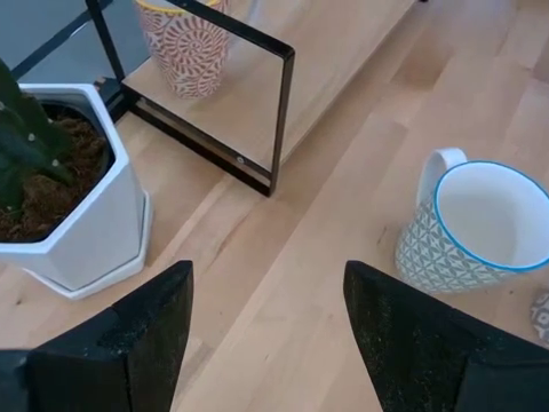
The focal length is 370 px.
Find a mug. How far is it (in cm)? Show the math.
Position in the image: (483, 235)
Edges: (463, 291), (506, 167)
Size in the image = sqrt((506 - 463)^2 + (291 - 167)^2) = 131 px
Physical size ≈ 9.8 cm
Distance from the camera = focal length * physical size / size in the image = 370 * 9.8 / 131 = 27.7 cm
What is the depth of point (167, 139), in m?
0.42
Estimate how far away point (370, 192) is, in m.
0.39
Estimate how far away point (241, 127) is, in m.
0.37
